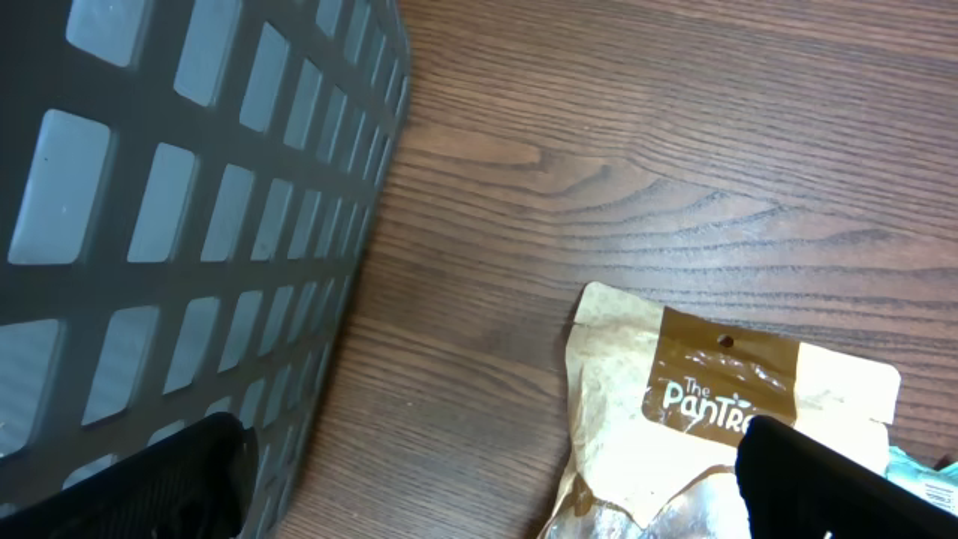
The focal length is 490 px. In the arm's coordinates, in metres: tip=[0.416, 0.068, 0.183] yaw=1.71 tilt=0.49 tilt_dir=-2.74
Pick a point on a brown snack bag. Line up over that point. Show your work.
Brown snack bag: at (677, 375)
Spot straight below the gripper: (524, 335)
Error right in the picture ~ 0.078 m
Error up in the picture ~ -0.015 m
Picture right, in the arm's axes = (cos(yaw), sin(yaw)) = (cos(1.71), sin(1.71)) = (-0.139, 0.990)
Picture up, in the arm's axes = (-sin(yaw), cos(yaw)) = (-0.990, -0.139)
Move = error right * picture right + error up * picture up = 0.078 * (-0.139, 0.990) + (-0.015) * (-0.990, -0.139) = (0.004, 0.079) m
New position = tip + move = (0.416, 0.068) + (0.004, 0.079) = (0.420, 0.147) m
Distance to move = sqrt(0.004**2 + 0.079**2) = 0.079 m
Lined up before moving (within 0.02 m)? 0.079 >= 0.02, so no
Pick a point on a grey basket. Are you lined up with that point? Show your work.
Grey basket: at (204, 113)
Spot straight below the gripper: (524, 335)
Error right in the picture ~ -0.066 m
Error up in the picture ~ 0.071 m
Picture right, in the arm's axes = (cos(yaw), sin(yaw)) = (cos(1.71), sin(1.71)) = (-0.139, 0.990)
Picture up, in the arm's axes = (-sin(yaw), cos(yaw)) = (-0.990, -0.139)
Move = error right * picture right + error up * picture up = -0.066 * (-0.139, 0.990) + 0.071 * (-0.990, -0.139) = (-0.061, -0.075) m
New position = tip + move = (0.416, 0.068) + (-0.061, -0.075) = (0.355, -0.007) m
Distance to move = sqrt((-0.061)**2 + (-0.075)**2) = 0.097 m
Lined up (within 0.02 m)? 0.097 >= 0.02, so no
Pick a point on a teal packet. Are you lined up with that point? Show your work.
Teal packet: at (933, 485)
Spot straight below the gripper: (524, 335)
Error right in the picture ~ 0.197 m
Error up in the picture ~ -0.065 m
Picture right, in the arm's axes = (cos(yaw), sin(yaw)) = (cos(1.71), sin(1.71)) = (-0.139, 0.990)
Picture up, in the arm's axes = (-sin(yaw), cos(yaw)) = (-0.990, -0.139)
Move = error right * picture right + error up * picture up = 0.197 * (-0.139, 0.990) + (-0.065) * (-0.990, -0.139) = (0.037, 0.204) m
New position = tip + move = (0.416, 0.068) + (0.037, 0.204) = (0.453, 0.272) m
Distance to move = sqrt(0.037**2 + 0.204**2) = 0.207 m
Lined up (within 0.02 m)? 0.207 >= 0.02, so no
